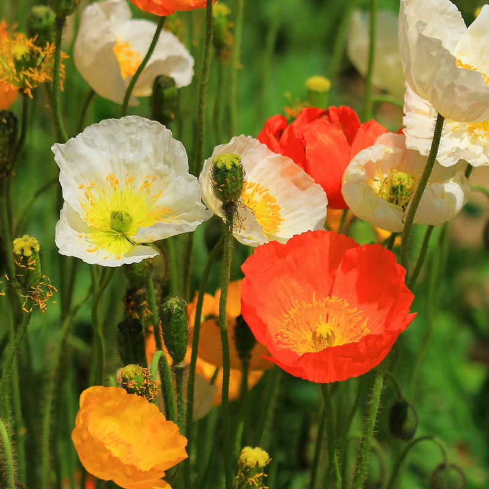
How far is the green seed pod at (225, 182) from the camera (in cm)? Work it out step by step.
Edges: (224, 153), (224, 204)
Real span ≈ 2.2 cm
Apparent span = 204 - 153 = 51 px
Focal length ≈ 3040 px
Distance from the camera = focal length × real span / apparent span = 3040 × 2.2 / 51 = 131.1 cm
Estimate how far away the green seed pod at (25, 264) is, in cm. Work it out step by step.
Edges: (24, 235), (29, 287)
Real span ≈ 2.2 cm
Apparent span = √((29 - 24)² + (287 - 235)²) = 52 px
Distance from the camera = focal length × real span / apparent span = 3040 × 2.2 / 52 = 128.6 cm
